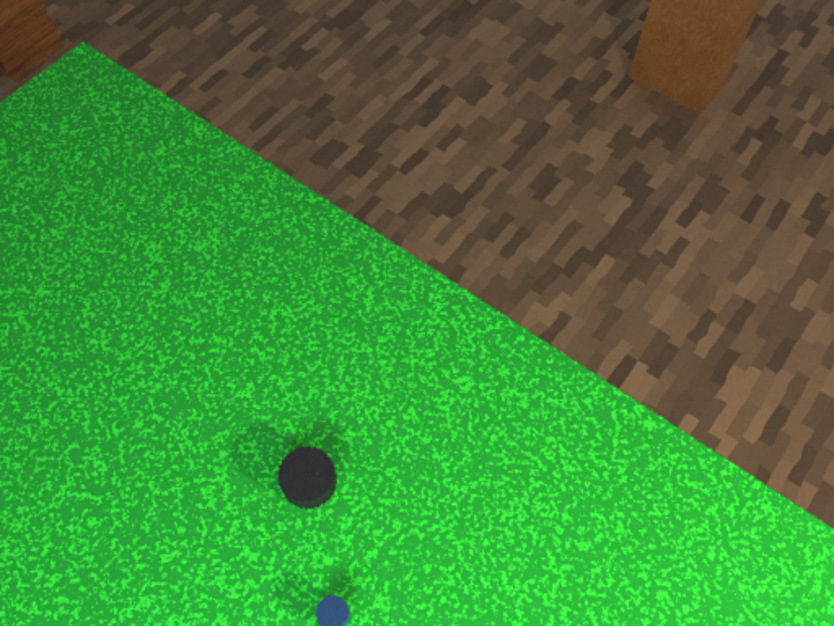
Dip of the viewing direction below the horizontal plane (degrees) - 61 degrees
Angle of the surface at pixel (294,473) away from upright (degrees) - 90 degrees
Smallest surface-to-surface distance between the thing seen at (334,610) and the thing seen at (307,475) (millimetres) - 79 mm
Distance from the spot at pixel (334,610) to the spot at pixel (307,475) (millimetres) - 114 mm
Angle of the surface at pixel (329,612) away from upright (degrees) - 90 degrees
